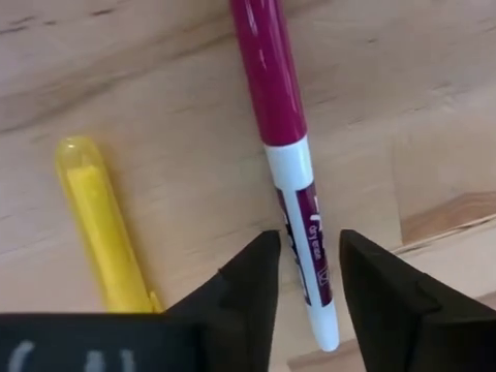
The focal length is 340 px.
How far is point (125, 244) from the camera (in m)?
0.101
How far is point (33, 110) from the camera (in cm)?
8.4
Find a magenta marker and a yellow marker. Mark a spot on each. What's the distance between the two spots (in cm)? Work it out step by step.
Magenta marker: pixel (280, 135), depth: about 8.9 cm
Yellow marker: pixel (107, 221), depth: about 9.6 cm
Difference in the image plane: about 5.5 cm
Depth difference = 9.6 - 8.9 = 0.7 cm
Total distance = sqrt(difference in the image plane^2 + depth difference^2) = sqrt(5.5^2 + 0.7^2) = 5.5 cm
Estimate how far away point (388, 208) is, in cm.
11.1
